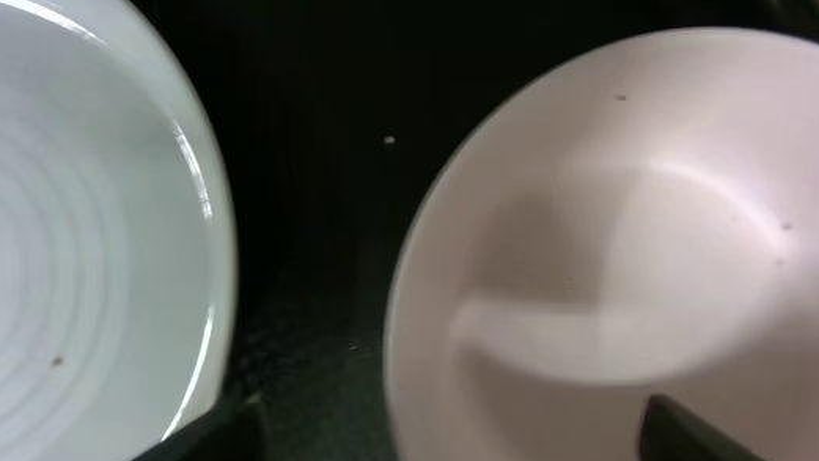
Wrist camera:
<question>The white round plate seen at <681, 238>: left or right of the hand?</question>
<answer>right</answer>
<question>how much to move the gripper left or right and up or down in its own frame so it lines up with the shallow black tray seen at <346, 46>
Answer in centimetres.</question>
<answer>left 2.9 centimetres; up 5.9 centimetres</answer>
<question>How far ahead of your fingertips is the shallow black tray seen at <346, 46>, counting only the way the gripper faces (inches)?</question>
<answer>3.3 inches</answer>
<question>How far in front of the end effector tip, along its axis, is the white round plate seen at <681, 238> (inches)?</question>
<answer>2.1 inches</answer>
